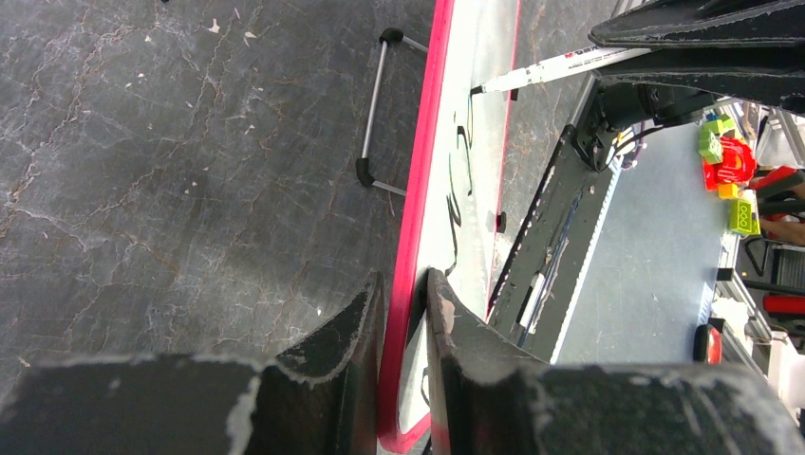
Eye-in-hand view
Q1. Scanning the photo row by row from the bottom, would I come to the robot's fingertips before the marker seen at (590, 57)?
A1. Yes.

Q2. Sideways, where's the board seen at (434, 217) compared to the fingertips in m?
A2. Maybe 0.011 m right.

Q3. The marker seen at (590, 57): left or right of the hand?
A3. Looks like right.

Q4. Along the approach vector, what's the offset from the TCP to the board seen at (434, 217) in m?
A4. Still 0.014 m.

